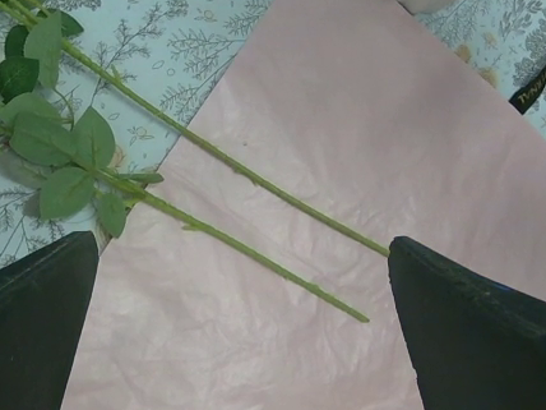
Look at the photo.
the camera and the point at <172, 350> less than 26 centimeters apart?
No.

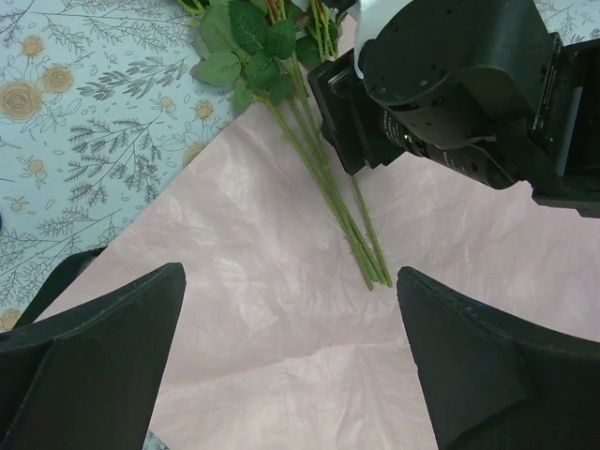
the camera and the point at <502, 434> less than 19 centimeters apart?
Yes.

